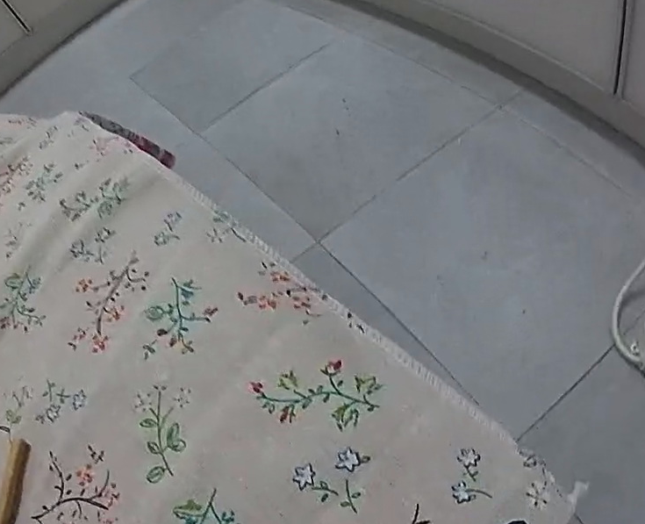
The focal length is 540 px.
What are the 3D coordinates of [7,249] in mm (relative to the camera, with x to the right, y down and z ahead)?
(-223, -19, 342)

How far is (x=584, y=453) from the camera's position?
417mm

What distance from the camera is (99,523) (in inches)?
8.44

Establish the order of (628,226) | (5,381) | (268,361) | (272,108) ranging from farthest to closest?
(272,108), (628,226), (5,381), (268,361)

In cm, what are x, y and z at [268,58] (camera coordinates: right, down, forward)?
(-8.1, -33.9, 84.6)

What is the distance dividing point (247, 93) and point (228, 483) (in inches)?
27.47

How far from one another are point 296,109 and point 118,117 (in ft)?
1.131

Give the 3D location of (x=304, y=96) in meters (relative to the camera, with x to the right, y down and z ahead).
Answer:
(-0.021, -0.241, 0.761)

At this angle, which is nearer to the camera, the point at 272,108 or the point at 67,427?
the point at 67,427

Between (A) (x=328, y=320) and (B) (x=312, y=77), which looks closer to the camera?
(A) (x=328, y=320)

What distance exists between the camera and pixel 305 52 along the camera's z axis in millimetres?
827

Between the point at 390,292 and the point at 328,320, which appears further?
the point at 390,292

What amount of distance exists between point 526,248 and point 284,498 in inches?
16.76

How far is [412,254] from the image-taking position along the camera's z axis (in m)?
0.571

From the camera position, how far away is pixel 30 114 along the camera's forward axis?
1.016 metres

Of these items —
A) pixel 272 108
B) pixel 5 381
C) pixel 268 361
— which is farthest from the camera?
pixel 272 108

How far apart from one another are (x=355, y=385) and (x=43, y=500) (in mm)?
169

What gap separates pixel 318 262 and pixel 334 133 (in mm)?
202

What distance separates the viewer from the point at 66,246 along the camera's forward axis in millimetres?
316

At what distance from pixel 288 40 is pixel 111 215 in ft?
2.134

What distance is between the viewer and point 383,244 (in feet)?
1.928

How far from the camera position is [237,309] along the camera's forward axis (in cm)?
25.4

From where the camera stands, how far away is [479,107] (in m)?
0.667
